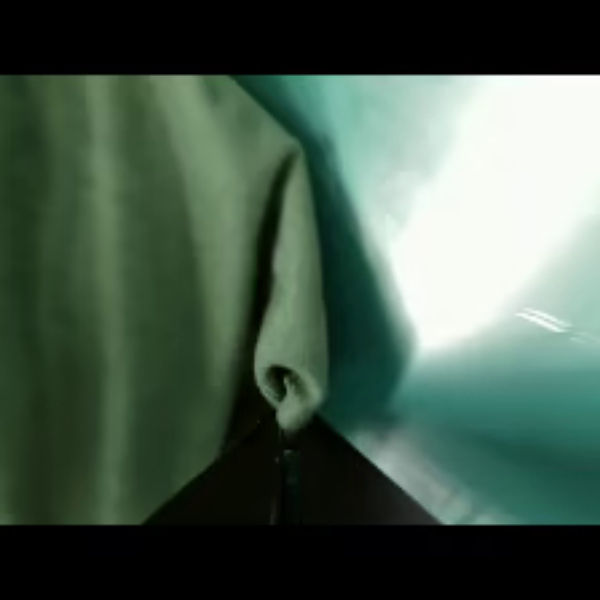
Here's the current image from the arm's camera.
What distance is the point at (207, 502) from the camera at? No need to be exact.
The camera is 11 cm from the point at (207, 502).
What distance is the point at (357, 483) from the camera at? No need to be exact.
The camera is 12 cm from the point at (357, 483).
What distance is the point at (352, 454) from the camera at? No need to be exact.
The camera is 13 cm from the point at (352, 454).
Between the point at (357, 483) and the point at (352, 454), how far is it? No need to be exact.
About 1 cm, straight-line.
